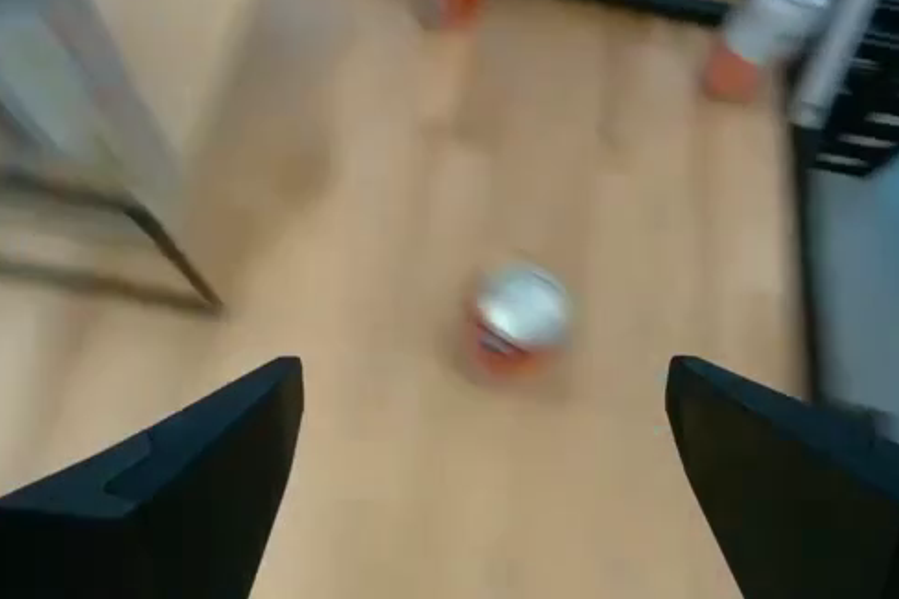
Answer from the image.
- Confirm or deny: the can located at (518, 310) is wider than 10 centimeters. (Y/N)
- N
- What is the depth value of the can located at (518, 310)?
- The can located at (518, 310) sits about 37 centimeters away.
